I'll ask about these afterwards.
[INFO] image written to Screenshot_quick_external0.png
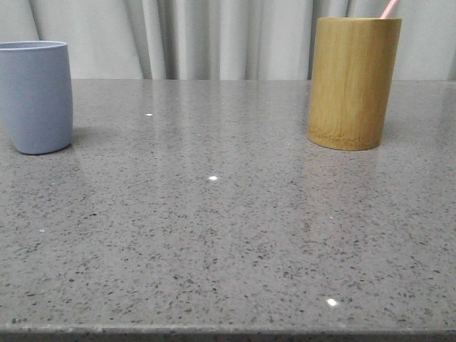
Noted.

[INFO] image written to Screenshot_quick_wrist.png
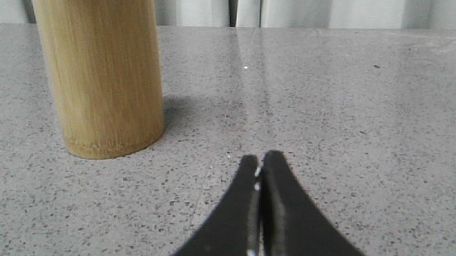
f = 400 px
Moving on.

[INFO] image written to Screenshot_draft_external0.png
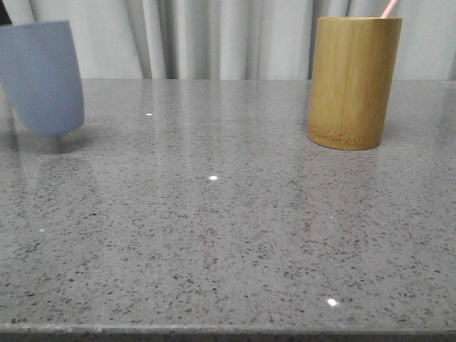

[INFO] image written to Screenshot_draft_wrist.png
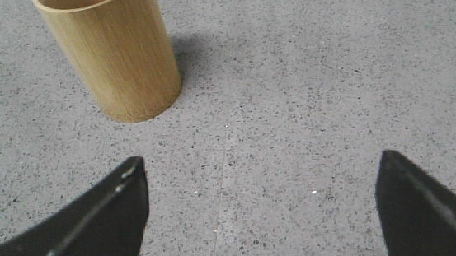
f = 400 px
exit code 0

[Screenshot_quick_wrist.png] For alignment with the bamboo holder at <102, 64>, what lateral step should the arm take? left by 11.4 centimeters
